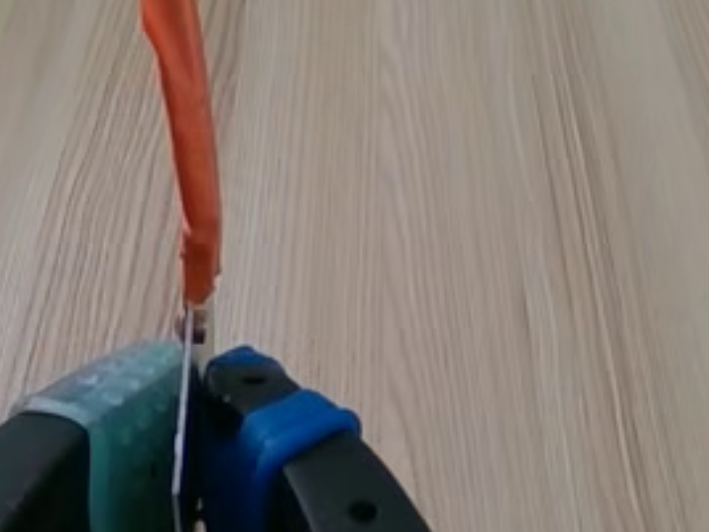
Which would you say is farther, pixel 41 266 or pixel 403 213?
pixel 403 213

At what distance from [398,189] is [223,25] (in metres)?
0.15

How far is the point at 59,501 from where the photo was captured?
0.296 feet

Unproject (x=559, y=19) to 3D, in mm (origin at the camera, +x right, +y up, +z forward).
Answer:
(121, 145, 638)

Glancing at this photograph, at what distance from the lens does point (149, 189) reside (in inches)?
19.85

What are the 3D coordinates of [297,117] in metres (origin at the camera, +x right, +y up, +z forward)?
(-0.030, 0.077, 0.552)

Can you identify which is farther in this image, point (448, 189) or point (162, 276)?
point (448, 189)

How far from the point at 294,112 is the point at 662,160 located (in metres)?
0.20

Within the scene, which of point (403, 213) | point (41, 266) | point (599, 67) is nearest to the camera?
point (41, 266)

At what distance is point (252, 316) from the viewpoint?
0.46 metres

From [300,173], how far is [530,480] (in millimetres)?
196

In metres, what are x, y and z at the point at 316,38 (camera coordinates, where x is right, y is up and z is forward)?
(-0.022, 0.127, 0.598)

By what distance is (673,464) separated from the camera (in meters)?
0.43

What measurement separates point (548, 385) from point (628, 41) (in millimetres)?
267

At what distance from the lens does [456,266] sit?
19.42 inches

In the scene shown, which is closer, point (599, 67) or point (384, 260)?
point (384, 260)

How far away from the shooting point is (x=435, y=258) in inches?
19.51

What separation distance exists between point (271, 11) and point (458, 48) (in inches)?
4.32

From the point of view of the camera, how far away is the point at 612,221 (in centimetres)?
52.7

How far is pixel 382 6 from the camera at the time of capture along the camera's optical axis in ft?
2.06

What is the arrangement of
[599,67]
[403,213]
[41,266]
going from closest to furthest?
1. [41,266]
2. [403,213]
3. [599,67]

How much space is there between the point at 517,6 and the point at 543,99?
0.09 m

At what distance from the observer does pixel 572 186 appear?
0.54 metres
